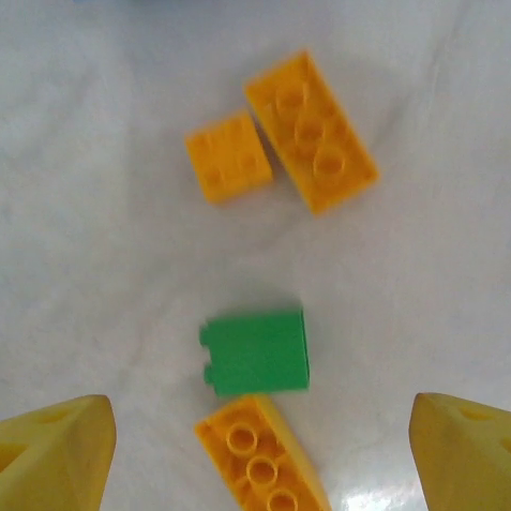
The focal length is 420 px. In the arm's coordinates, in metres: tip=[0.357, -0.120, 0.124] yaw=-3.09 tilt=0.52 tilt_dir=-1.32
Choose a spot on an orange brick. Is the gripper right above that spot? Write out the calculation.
Orange brick: pixel (264, 466)
Where the gripper would land: (282, 358)
Offset right in the image ≈ -0.009 m
Offset up in the image ≈ -0.048 m
Image right, in the arm's axes = (cos(yaw), sin(yaw)) = (cos(-3.09), sin(-3.09)) = (-0.999, -0.052)
Image up, in the arm's axes = (-sin(yaw), cos(yaw)) = (0.052, -0.999)
Move = offset right × image right + offset up × image up = -0.009 × (-0.999, -0.052) + (-0.048) × (0.052, -0.999) = (0.006, 0.048) m
Target = tip + move = (0.357, -0.120) + (0.006, 0.048) = (0.363, -0.072) m
Distance to move = √(0.006² + 0.048²) = 0.048 m
Lined up (within 0.02 m)? 0.048 ≥ 0.02, so no
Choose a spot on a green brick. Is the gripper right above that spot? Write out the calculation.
Green brick: pixel (255, 351)
Where the gripper would land: (282, 358)
Offset right in the image ≈ -0.011 m
Offset up in the image ≈ 0.003 m
Image right, in the arm's axes = (cos(yaw), sin(yaw)) = (cos(-3.09), sin(-3.09)) = (-0.999, -0.052)
Image up, in the arm's axes = (-sin(yaw), cos(yaw)) = (0.052, -0.999)
Move = offset right × image right + offset up × image up = -0.011 × (-0.999, -0.052) + 0.003 × (0.052, -0.999) = (0.011, -0.002) m
Target = tip + move = (0.357, -0.120) + (0.011, -0.002) = (0.368, -0.122) m
Distance to move = √(0.011² + (-0.002)²) = 0.011 m
Lined up (within 0.02 m)? 0.011 < 0.02, so yes
